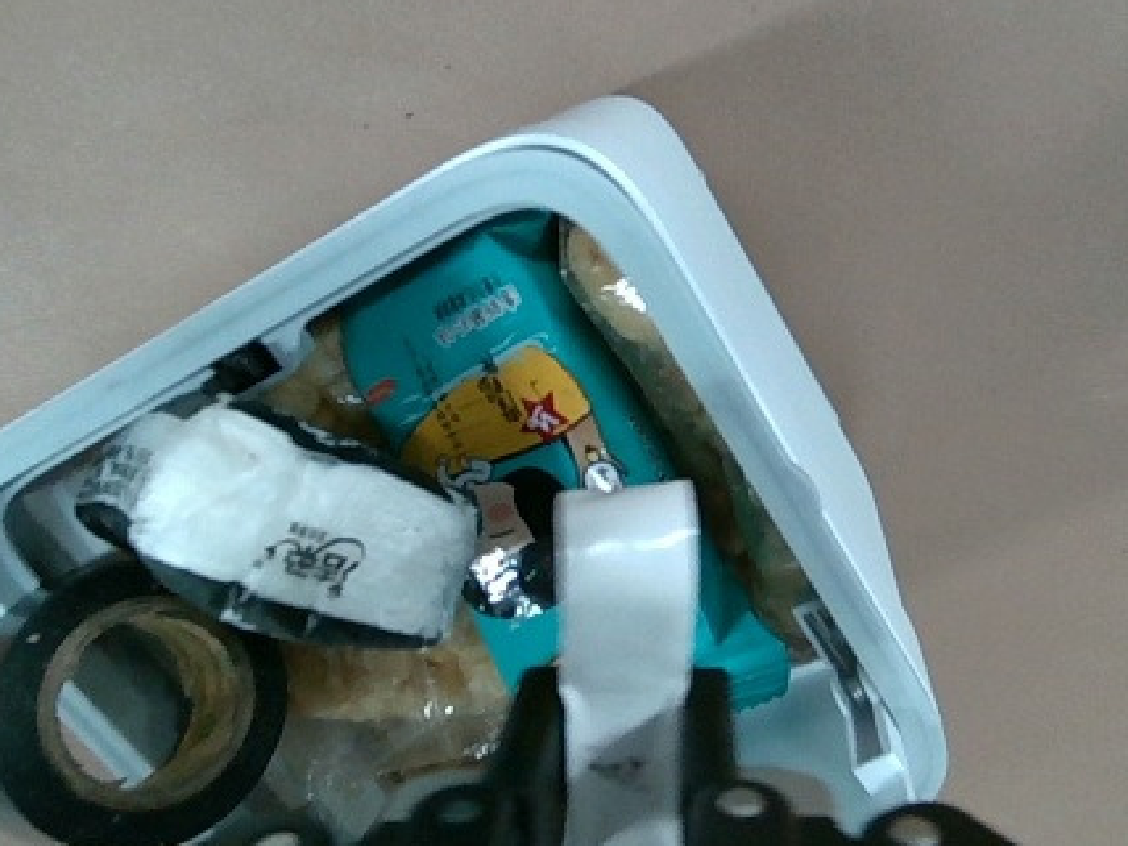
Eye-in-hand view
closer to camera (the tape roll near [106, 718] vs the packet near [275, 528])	packet
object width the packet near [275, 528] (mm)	35
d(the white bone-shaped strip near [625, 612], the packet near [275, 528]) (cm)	6.7
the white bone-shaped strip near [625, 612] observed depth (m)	0.142
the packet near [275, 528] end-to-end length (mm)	65
